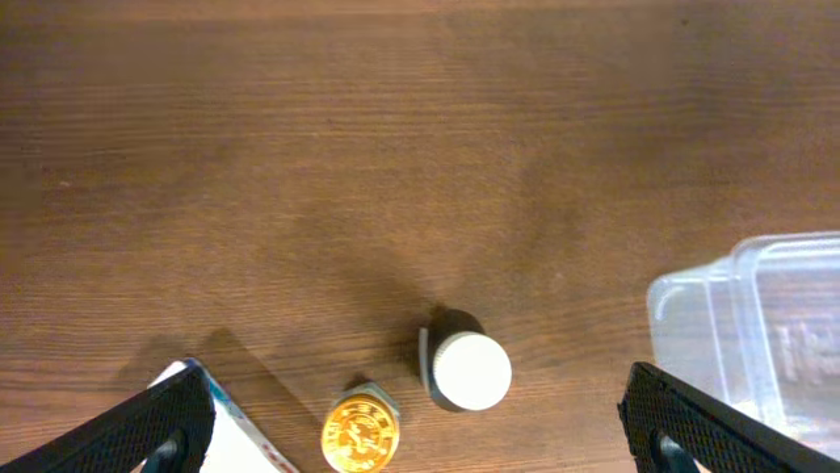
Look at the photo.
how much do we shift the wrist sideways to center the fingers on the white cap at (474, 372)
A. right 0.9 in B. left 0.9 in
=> A.
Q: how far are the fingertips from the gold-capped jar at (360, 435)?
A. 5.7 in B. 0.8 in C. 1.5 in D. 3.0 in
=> A.
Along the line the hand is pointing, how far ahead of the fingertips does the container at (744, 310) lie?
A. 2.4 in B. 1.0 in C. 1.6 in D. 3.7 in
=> D.
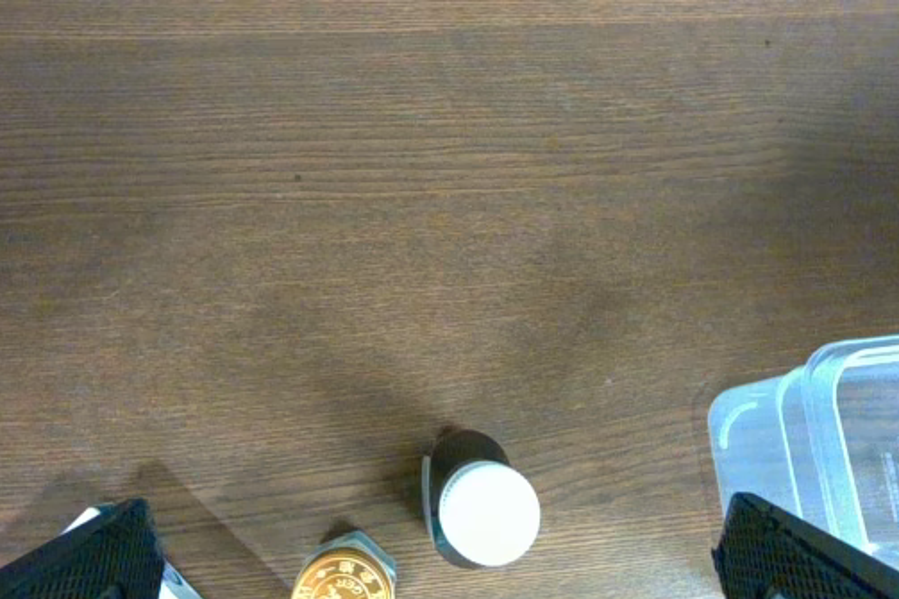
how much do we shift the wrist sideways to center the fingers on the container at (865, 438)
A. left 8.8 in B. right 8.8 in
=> B.
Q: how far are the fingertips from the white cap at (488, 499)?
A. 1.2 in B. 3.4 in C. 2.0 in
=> B.
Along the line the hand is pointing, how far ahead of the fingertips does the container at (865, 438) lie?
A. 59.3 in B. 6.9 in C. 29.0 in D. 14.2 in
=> B.
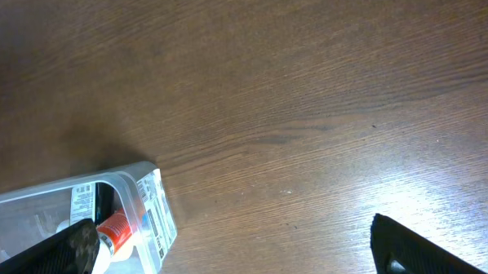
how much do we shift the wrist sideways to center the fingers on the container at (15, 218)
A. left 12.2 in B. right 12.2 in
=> A.
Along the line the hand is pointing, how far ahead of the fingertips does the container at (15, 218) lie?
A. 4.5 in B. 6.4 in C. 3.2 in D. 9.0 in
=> D.
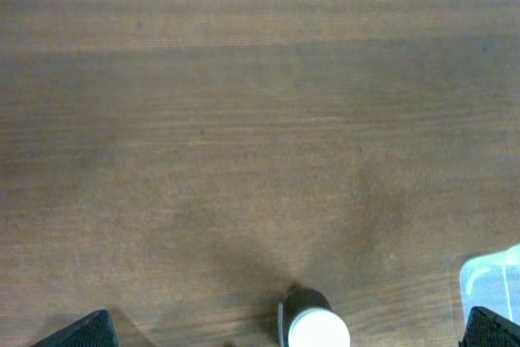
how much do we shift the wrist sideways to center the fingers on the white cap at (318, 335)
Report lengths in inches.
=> Right 0.5 in.
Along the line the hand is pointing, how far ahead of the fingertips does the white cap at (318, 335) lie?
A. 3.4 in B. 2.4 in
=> B.
